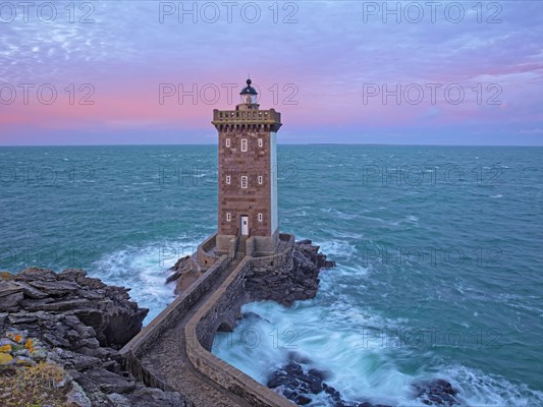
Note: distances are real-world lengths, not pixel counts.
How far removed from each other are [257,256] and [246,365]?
8.56 meters

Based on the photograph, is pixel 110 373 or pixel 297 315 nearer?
pixel 110 373

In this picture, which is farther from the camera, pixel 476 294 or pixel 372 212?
pixel 372 212

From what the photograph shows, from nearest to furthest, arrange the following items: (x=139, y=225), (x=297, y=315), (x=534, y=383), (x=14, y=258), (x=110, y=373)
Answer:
(x=110, y=373), (x=534, y=383), (x=297, y=315), (x=14, y=258), (x=139, y=225)

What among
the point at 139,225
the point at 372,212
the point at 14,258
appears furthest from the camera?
the point at 372,212

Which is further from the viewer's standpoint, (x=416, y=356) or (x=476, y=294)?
(x=476, y=294)

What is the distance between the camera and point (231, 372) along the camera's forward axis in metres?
15.0

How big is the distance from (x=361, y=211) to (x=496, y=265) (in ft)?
85.7

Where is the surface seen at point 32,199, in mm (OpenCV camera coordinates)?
(-38349, -565, 67124)

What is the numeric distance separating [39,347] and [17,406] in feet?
8.75

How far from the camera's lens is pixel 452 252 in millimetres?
42146

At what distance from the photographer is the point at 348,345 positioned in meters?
24.1

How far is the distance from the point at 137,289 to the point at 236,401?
1786cm

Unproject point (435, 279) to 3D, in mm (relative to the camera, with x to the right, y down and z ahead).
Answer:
(13252, 6142, 34884)

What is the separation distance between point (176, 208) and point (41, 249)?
22837 millimetres

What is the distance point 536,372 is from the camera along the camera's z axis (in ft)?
74.2

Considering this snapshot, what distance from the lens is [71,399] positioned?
360 inches

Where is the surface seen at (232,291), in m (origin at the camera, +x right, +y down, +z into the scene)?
(-2.19, 4.98, 24.02)

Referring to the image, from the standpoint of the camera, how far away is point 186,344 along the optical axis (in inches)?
671

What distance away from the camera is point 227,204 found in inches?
1146

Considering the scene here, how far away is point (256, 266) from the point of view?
27.8 metres

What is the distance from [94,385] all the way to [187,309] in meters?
10.4

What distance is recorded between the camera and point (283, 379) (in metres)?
20.1
